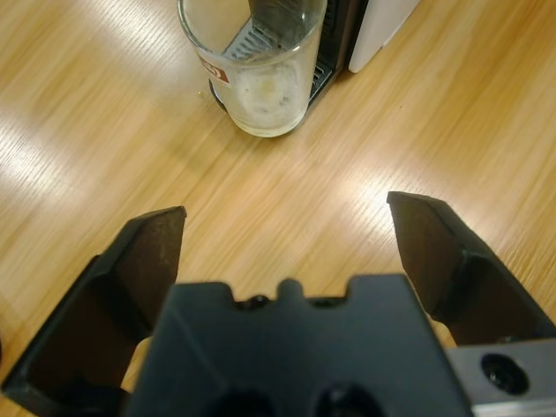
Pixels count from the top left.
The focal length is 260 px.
straight-line distance the point at column 354, row 264 to the point at column 547, row 142 (meters)	0.205
sensor-to-point at column 314, row 51 distance (meters)	0.154
Euclidean the point at column 397, row 156–the point at column 469, row 143 (meters)	0.064
the point at column 354, row 264 depth estimate (meters)	0.213
distance from camera to the point at column 78, row 249 (meters)	0.224
the point at column 397, row 156 depth estimate (meters)	0.227
